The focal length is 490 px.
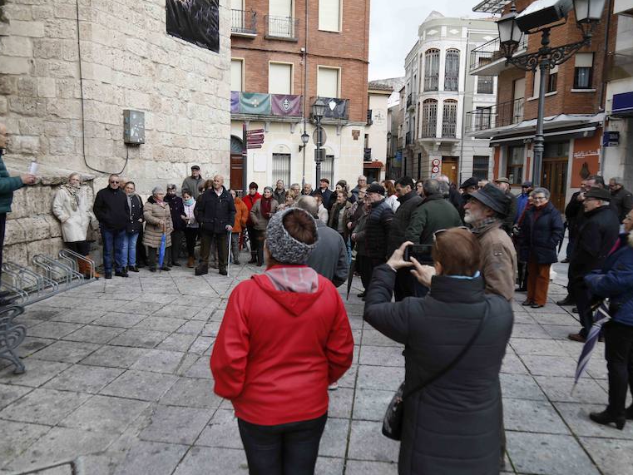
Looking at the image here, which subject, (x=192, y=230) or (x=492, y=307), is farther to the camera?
(x=192, y=230)

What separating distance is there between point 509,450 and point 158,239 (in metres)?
7.06

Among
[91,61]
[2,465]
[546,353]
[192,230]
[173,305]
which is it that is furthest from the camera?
[192,230]

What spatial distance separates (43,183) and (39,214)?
0.45 m

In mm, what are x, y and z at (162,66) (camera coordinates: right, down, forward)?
(-3018, -3357, 9409)

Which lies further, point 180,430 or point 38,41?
point 38,41

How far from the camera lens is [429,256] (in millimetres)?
3793

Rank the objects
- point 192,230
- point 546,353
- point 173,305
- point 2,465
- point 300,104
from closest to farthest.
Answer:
point 2,465 < point 546,353 < point 173,305 < point 192,230 < point 300,104

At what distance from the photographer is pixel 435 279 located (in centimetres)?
198

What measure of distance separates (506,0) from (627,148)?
12102 mm

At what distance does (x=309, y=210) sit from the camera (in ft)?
14.7

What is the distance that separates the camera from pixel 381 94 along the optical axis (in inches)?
1223

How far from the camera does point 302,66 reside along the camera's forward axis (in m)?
24.4

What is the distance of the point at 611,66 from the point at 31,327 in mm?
18410

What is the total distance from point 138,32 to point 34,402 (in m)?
7.17

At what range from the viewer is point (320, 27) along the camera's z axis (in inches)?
965

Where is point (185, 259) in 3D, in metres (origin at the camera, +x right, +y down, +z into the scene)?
(-2.81, 0.47, 10.37)

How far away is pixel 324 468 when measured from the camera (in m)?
2.98

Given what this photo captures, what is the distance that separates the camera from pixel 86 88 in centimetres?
779

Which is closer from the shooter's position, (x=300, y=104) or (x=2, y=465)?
(x=2, y=465)

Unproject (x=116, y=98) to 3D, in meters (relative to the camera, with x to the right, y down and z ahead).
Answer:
(-3.49, -2.42, 8.33)

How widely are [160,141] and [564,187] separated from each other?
16.5 metres

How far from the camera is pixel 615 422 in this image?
11.8ft
